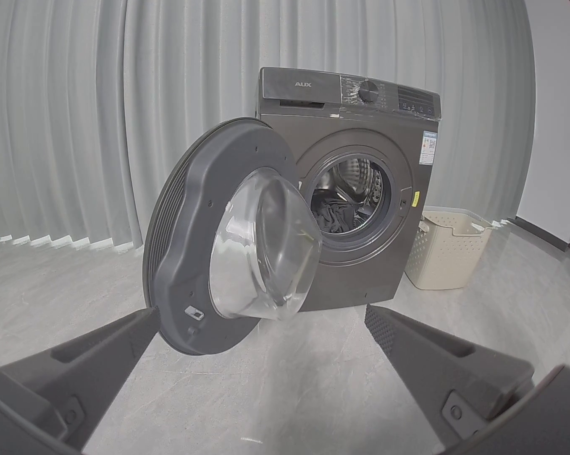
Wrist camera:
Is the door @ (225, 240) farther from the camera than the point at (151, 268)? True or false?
true

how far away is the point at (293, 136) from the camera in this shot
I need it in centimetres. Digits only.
54.9

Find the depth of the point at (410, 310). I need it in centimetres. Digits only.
87.6

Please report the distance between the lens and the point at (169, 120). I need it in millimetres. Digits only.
877

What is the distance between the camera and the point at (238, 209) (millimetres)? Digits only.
303

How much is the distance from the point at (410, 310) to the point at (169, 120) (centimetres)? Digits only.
140.5

